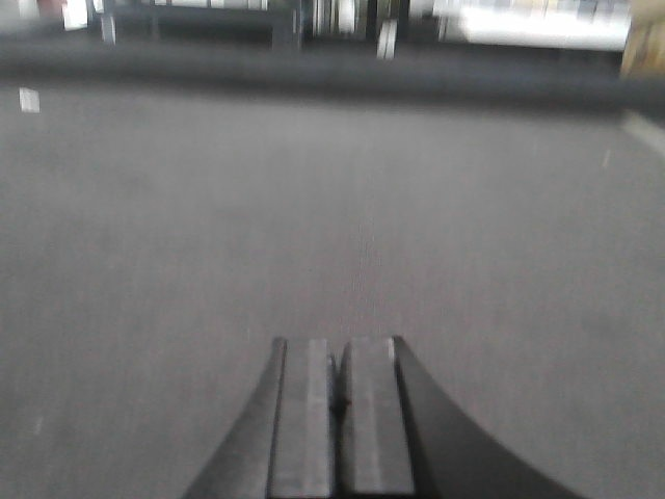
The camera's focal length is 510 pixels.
Seen from the camera, of pixel (623,443) and pixel (564,359) the further one is pixel (564,359).
Of the two, pixel (581,228) and pixel (299,406), the farther is pixel (581,228).
For pixel (277,448) versus pixel (105,450), closer to the camera is pixel (277,448).
Pixel (237,334) appears at a camera distance of 15.5 inches.
The estimated distance from pixel (581,228) to pixel (105,450) is 20.2 inches.
